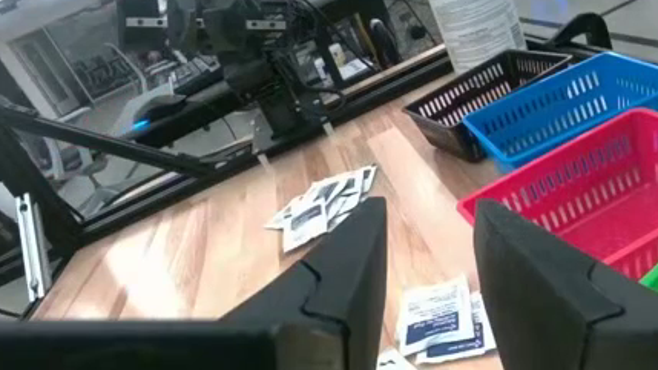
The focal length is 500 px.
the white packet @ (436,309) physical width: 5.0 centimetres
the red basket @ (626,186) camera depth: 35.7 centimetres
